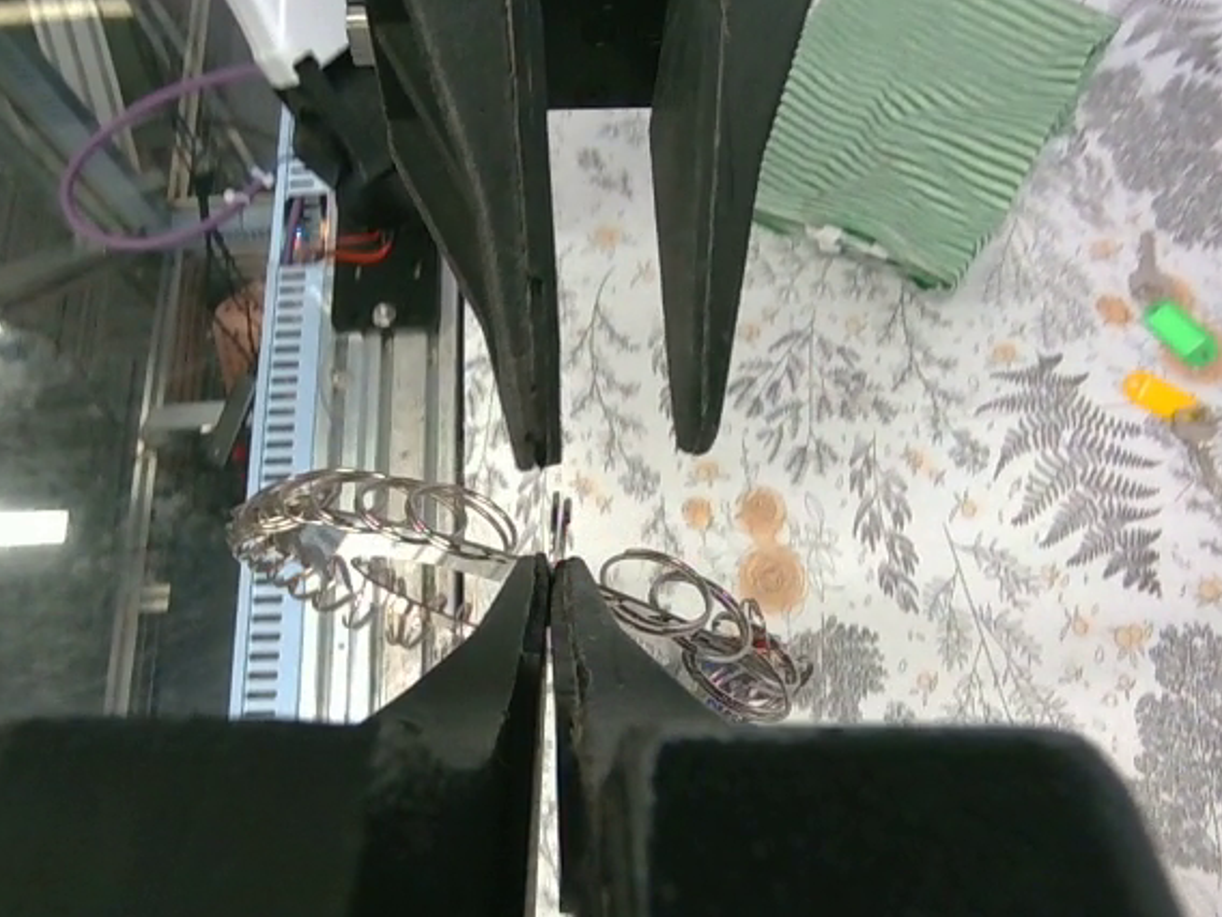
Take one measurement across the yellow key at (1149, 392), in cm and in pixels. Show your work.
True size ≈ 3.6 cm
Edge pixels: (1126, 381), (1182, 409)
Size in the image = √((1182 - 1126)² + (409 - 381)²) = 63 px
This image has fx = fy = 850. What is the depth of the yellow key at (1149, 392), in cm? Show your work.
Depth = focal length · true size / size in the image = 850 · 3.6 / 63 = 48.6 cm
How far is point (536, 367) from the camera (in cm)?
12.5
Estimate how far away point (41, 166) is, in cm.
61.1
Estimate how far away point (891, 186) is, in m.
0.556
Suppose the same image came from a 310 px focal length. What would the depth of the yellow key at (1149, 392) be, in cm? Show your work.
Depth = focal length · true size / size in the image = 310 · 3.6 / 63 = 17.7 cm
